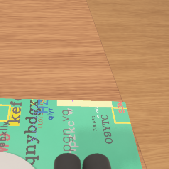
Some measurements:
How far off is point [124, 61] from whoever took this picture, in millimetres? 1537 mm.
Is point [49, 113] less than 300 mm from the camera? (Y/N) Y.
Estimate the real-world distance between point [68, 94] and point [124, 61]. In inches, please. 53.5 in.
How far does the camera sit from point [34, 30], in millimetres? 286 mm.
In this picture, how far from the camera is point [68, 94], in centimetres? 22.6 cm.
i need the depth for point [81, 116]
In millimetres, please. 194 mm.
